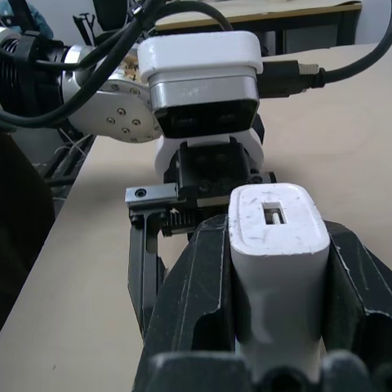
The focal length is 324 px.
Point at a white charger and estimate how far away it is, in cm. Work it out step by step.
Pixel: (276, 246)
Edges: (238, 281), (322, 281)
Span in the image = 322 - 238 = 84 px
Real span ~ 1.8 cm
Depth = focal length * real span / span in the image = 324 * 1.8 / 84 = 6.9 cm
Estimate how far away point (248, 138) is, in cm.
19.9
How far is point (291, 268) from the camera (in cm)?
6.7
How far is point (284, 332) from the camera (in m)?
0.075
